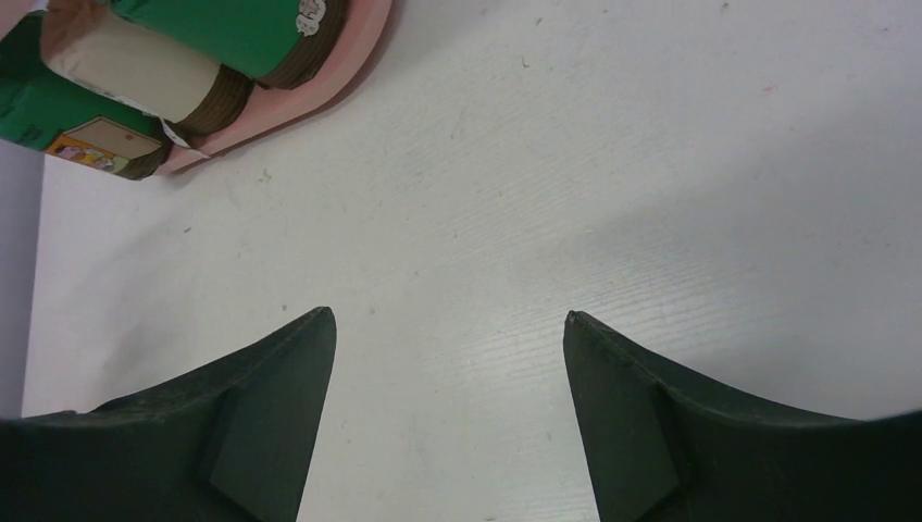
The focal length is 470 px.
Question: In this wrist-cam shot, is the beige roll seen at (x=110, y=54) right of the fingers?
Answer: no

Question: In this wrist-cam shot, is the green roll seen at (x=65, y=122) right of the fingers?
Answer: no

Question: What is the projected distance from the fingertips to the green roll seen at (x=65, y=122) along the approach direction? Measure in centimetres. No need to be exact.
Answer: 27 cm forward.

